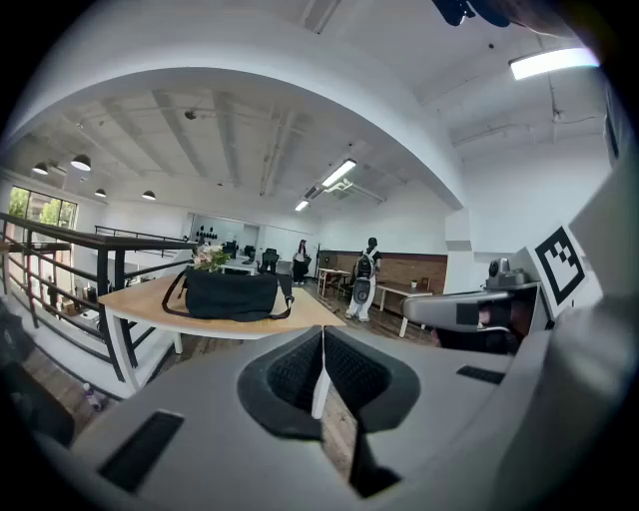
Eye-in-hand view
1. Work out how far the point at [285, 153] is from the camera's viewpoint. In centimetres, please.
Its depth is about 319.6 cm.
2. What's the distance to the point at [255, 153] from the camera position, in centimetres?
About 337.3 cm.
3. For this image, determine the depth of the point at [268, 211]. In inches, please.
I'd say 226.2 in.
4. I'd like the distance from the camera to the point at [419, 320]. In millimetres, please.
Looks like 123 mm.
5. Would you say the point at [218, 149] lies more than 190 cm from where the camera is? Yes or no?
yes
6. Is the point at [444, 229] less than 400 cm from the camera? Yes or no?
yes
